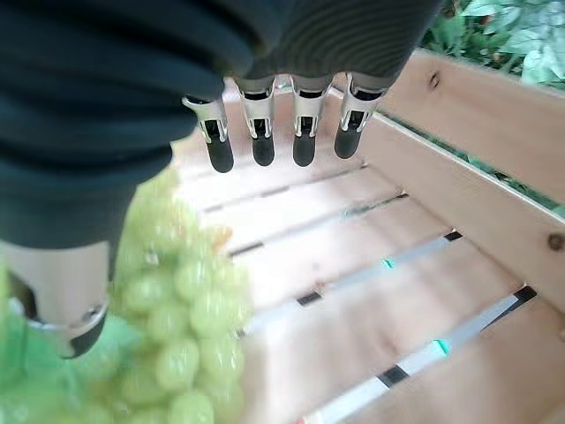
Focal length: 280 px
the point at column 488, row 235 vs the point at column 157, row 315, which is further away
the point at column 488, row 235
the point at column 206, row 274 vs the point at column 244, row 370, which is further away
the point at column 244, row 370
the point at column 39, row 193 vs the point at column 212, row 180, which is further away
the point at column 212, row 180
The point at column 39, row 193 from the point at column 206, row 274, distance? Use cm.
11.7 centimeters
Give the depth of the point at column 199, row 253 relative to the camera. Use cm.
17.1 centimeters
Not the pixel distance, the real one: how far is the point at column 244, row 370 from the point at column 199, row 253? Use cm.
8.6 centimeters
